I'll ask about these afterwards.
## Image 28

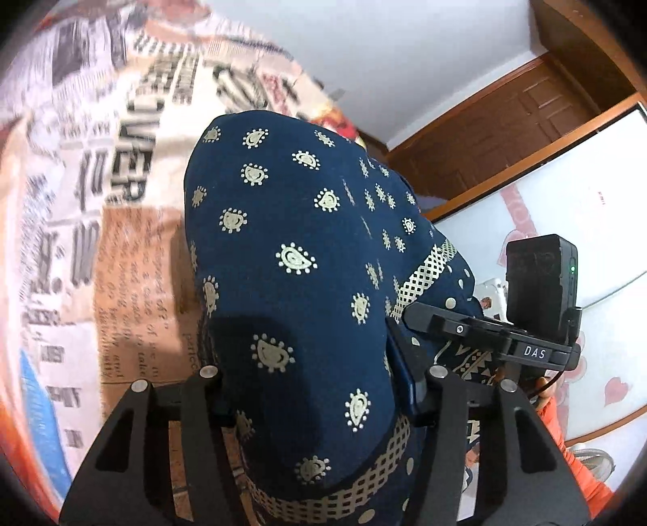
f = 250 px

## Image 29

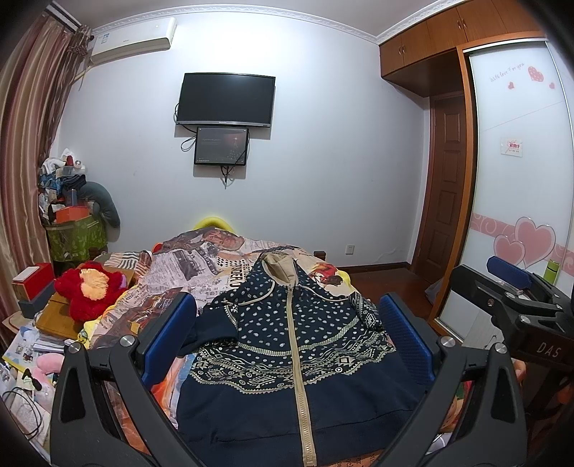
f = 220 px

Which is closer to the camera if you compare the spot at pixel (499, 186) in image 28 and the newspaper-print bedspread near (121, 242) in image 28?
the newspaper-print bedspread near (121, 242) in image 28
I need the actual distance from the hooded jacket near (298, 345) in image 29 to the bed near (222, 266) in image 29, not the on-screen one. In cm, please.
52.2cm
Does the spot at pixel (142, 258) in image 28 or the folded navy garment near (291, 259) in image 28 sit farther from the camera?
the spot at pixel (142, 258) in image 28
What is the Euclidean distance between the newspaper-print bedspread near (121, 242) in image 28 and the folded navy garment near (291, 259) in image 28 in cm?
17.8cm
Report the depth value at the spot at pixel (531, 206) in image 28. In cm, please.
87.2cm
